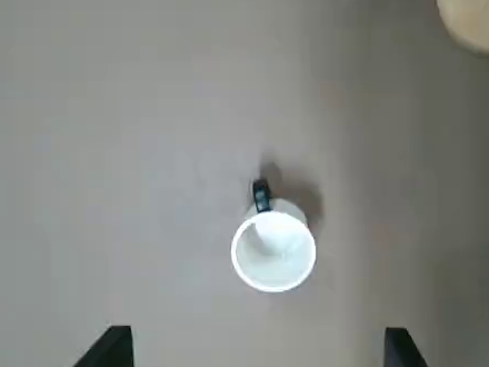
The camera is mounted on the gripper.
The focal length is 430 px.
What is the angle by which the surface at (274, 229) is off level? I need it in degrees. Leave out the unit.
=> 7
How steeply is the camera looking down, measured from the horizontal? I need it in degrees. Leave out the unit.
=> 76
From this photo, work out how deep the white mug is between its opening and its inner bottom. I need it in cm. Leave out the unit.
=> 8
